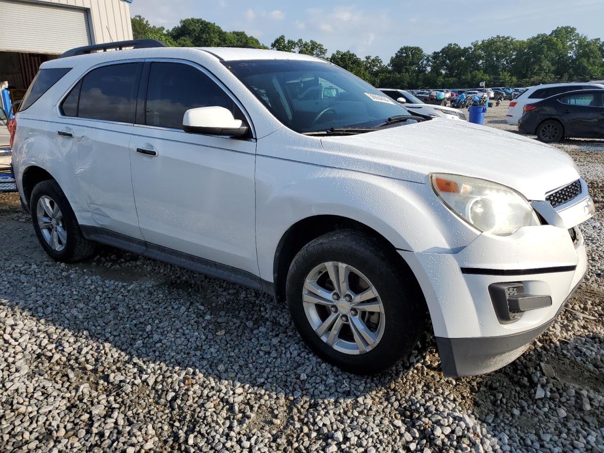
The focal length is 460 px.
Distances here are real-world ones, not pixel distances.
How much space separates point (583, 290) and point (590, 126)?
34.3ft

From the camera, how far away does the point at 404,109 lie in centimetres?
357

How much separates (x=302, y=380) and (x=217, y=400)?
19.0 inches

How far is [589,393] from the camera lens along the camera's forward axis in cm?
242

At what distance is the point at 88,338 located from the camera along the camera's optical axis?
308 cm

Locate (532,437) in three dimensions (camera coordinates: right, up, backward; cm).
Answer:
(108, -99, -216)

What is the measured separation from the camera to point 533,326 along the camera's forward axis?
2.18 meters

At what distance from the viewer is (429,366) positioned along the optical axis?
2.70 m

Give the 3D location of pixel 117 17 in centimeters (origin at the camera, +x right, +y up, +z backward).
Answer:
(-498, 564, -1245)

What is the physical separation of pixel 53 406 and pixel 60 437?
0.26m

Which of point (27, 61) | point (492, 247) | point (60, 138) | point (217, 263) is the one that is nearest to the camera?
point (492, 247)

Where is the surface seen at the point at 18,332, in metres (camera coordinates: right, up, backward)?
(-1.93, -0.72, -3.15)

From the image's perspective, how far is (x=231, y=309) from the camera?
3.45 meters

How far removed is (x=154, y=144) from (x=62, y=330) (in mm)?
1428

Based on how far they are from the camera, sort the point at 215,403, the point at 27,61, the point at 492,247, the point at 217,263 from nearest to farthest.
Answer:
the point at 492,247, the point at 215,403, the point at 217,263, the point at 27,61

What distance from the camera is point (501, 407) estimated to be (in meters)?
2.35

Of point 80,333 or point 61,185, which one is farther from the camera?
point 61,185

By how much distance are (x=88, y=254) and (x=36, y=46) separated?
989 cm

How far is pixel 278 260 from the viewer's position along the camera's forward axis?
8.98 ft

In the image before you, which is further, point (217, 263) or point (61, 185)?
point (61, 185)

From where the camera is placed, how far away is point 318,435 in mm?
2223

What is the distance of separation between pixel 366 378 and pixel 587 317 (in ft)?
5.67

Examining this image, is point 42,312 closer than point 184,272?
Yes
